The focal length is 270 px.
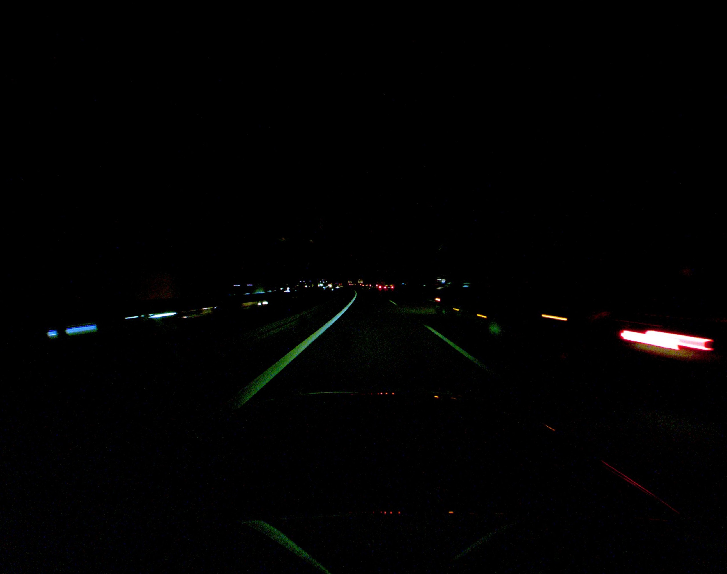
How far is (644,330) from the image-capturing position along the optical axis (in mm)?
2912

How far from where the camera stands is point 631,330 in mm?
3037

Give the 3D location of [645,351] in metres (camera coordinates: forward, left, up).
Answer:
(2.90, -2.95, -0.69)

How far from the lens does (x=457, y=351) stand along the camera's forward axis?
619cm

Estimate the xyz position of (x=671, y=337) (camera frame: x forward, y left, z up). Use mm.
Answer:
(2685, -2991, -502)

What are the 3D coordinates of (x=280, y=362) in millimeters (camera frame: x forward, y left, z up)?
(5619, 1817, -1572)

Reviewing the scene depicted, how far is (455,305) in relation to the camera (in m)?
9.25

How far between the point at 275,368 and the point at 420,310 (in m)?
12.4

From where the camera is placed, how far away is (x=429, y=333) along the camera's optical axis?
8.62 m

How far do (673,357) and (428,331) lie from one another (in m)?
6.33

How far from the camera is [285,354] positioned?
20.3 feet

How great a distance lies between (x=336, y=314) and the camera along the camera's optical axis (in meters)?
15.1

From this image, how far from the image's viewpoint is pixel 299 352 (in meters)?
6.45

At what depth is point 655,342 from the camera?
290cm
